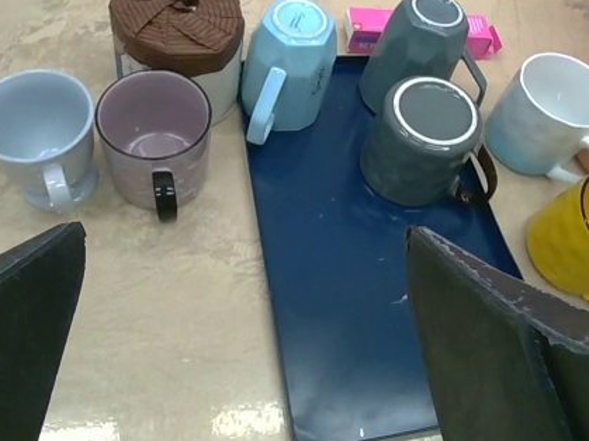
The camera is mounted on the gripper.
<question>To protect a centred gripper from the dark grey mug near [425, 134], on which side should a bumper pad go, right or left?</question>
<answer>Right</answer>
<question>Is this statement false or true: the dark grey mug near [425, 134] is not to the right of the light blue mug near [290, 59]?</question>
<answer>False</answer>
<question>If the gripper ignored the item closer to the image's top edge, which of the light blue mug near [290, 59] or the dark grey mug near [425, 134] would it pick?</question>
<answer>The dark grey mug</answer>
